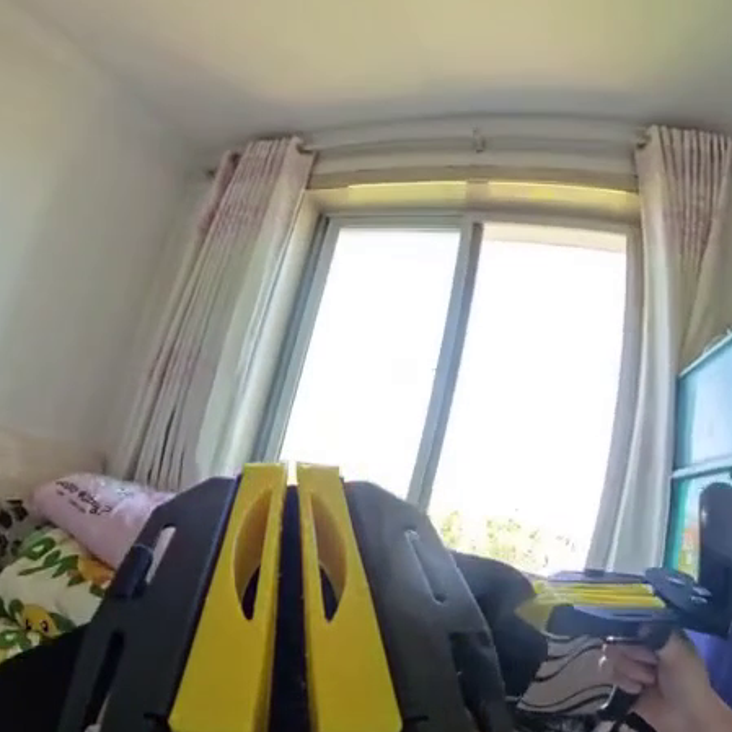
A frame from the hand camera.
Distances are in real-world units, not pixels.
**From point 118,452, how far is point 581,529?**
The distance is about 2.77 m.

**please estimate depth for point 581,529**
Around 2.01 m.

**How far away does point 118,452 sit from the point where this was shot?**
2.67 m, roughly.

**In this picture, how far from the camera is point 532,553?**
It's about 2.05 m away.

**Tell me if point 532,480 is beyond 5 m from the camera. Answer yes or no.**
no

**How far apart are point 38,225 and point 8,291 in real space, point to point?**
It's about 0.44 m.

